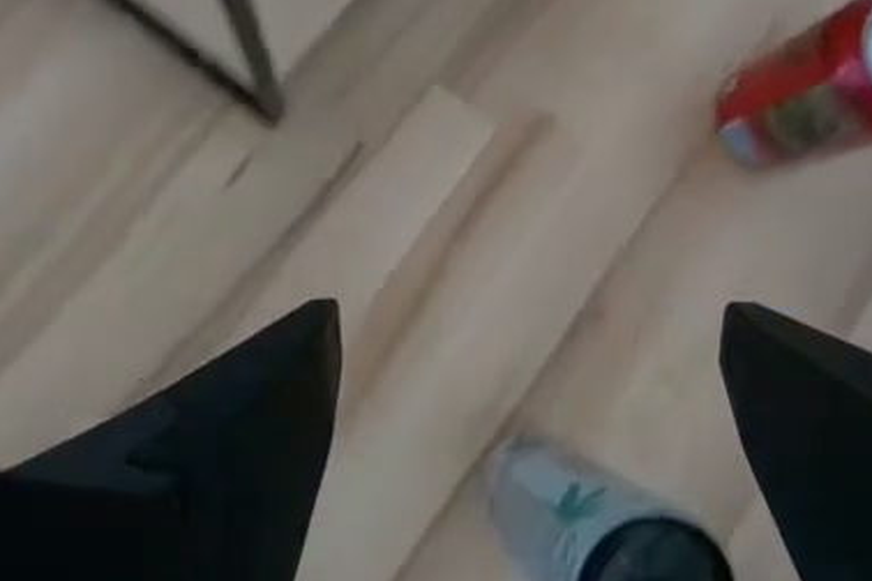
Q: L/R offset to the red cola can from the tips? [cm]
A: 15.0 right
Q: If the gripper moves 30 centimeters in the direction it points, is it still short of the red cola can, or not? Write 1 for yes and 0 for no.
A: 0
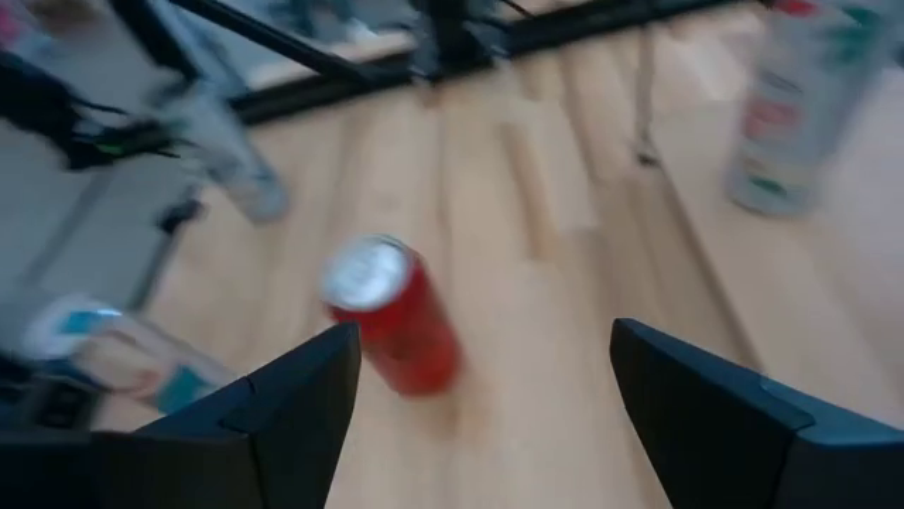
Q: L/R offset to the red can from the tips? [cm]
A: 5.0 left
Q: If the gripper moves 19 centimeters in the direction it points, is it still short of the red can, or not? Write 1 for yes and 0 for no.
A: 0
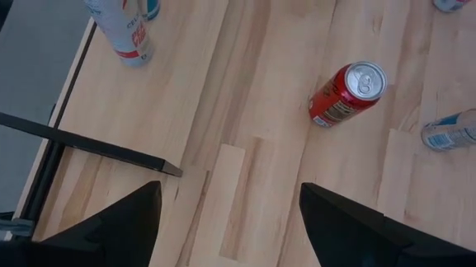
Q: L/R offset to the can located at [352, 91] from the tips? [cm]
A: 16.7 right
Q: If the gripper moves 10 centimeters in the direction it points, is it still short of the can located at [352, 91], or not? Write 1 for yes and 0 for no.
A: 1
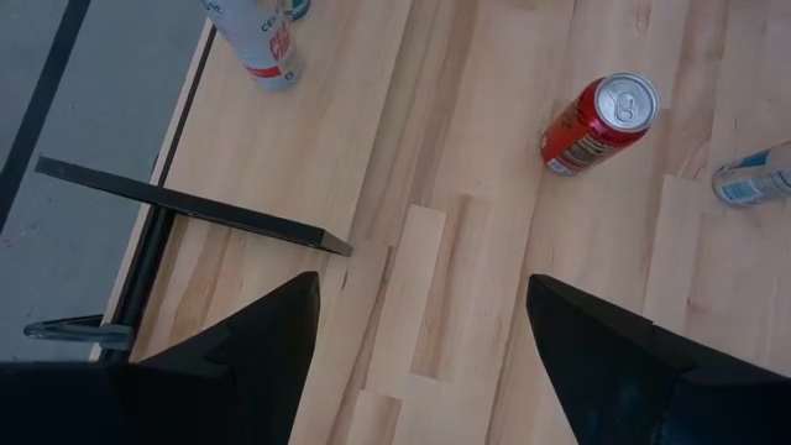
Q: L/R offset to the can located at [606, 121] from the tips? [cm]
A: 16.4 right
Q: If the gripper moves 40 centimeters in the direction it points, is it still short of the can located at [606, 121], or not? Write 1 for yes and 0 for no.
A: 0
